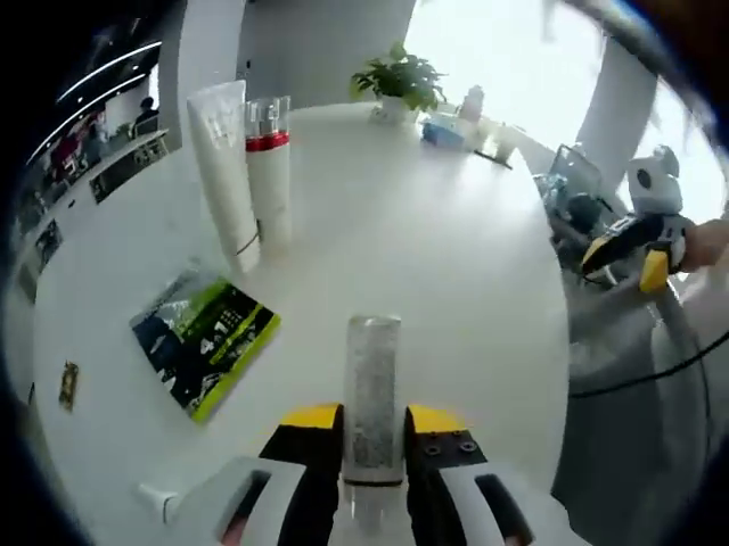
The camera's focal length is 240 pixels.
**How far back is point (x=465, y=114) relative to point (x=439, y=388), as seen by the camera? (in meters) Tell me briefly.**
Point (x=465, y=114) sits 0.449 m further back.

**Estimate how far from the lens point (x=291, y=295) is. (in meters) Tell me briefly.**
0.222 m, roughly.

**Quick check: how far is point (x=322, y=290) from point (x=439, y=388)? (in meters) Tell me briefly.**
Roughly 0.140 m in a straight line.

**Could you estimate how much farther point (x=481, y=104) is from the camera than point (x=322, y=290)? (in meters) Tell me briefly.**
Roughly 0.354 m.

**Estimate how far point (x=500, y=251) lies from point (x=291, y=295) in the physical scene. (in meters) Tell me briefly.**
Somewhere around 0.292 m.

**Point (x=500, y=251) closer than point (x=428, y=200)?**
yes

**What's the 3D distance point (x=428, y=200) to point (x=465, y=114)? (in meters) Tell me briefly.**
About 0.607 m.

